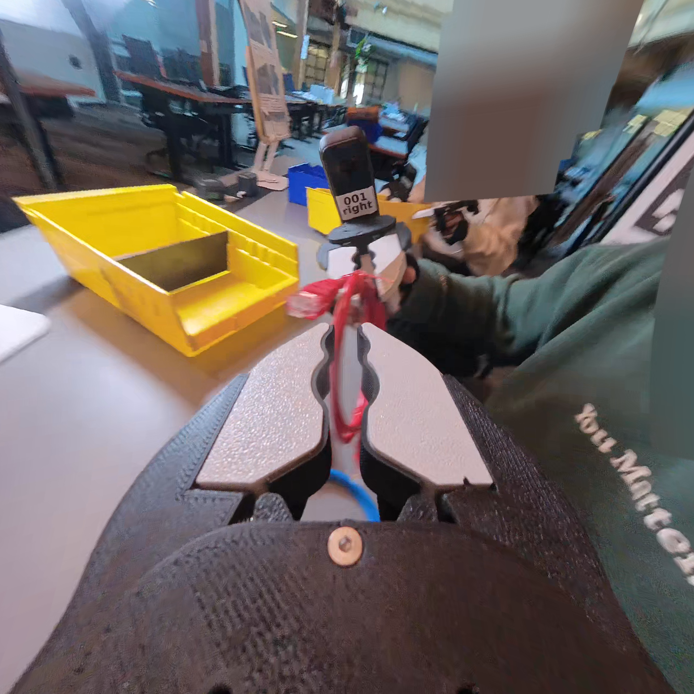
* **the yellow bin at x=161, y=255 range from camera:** 16.1 in
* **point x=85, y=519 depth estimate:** 9.0 in
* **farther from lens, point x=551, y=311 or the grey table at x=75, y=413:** point x=551, y=311
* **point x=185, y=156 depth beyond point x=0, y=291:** 118.1 in
